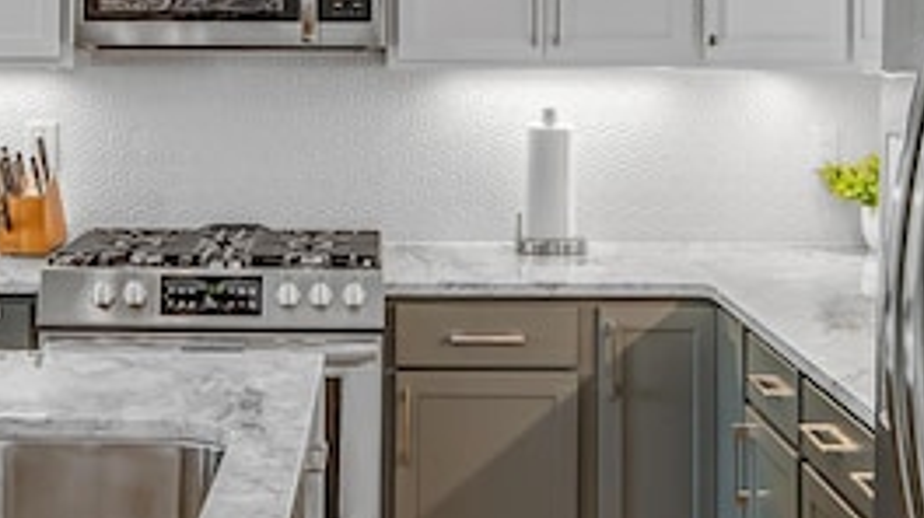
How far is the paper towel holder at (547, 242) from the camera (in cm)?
412.1
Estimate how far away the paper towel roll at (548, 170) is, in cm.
412.1
